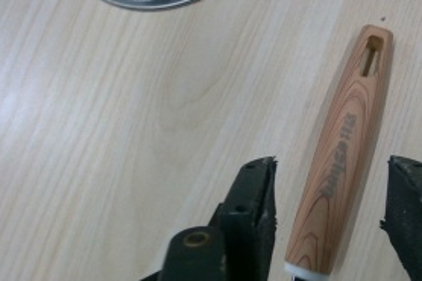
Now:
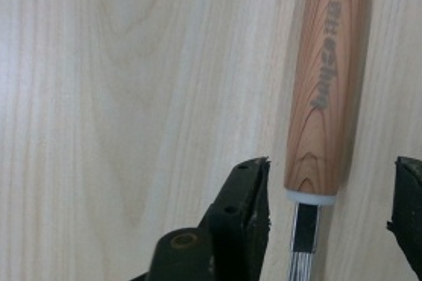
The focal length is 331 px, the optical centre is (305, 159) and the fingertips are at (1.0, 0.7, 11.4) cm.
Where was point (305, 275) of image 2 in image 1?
out of view
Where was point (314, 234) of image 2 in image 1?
out of view
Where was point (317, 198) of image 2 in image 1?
[313, 274]
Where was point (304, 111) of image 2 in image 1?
[313, 197]
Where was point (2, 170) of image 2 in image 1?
[40, 201]
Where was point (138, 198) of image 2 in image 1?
[151, 247]
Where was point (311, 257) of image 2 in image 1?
out of view
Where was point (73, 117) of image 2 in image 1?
[116, 167]
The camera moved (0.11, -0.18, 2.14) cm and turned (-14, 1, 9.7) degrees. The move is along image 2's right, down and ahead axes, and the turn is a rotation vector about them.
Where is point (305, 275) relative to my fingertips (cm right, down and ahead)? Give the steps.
Match in image 1: out of view, so can't triangulate
Depth by eye ≈ 13.9 cm
Right of the camera = (x − centre x) × depth / focal length = (305 − 305) × 13.9 / 331 = 0.0 cm
Down from the camera = (y − centre y) × depth / focal length = (275 − 159) × 13.9 / 331 = 4.9 cm
From the fingertips = (right, down, depth) − fingertips = (0.0, 4.9, 13.9) − (1.0, 0.7, 11.4) = (-1.0, 4.2, 2.5) cm
If I closed now, would that point be between the fingertips? no
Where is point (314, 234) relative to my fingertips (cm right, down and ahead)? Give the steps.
Match in image 1: out of view, so can't triangulate
Depth by eye ≈ 13.4 cm
Right of the camera = (x − centre x) × depth / focal length = (314 − 305) × 13.4 / 331 = 0.4 cm
Down from the camera = (y − centre y) × depth / focal length = (234 − 159) × 13.4 / 331 = 3.0 cm
From the fingertips = (right, down, depth) − fingertips = (0.4, 3.0, 13.4) − (1.0, 0.7, 11.4) = (-0.6, 2.3, 2.0) cm
If I closed now, would that point be between the fingertips? no
